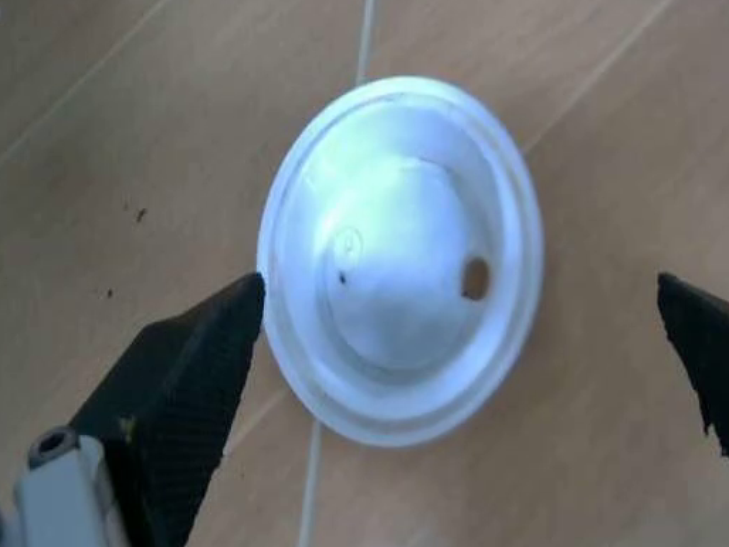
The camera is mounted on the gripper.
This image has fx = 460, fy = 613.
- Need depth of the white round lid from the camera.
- About 6.1 in
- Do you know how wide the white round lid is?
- About 3.7 in
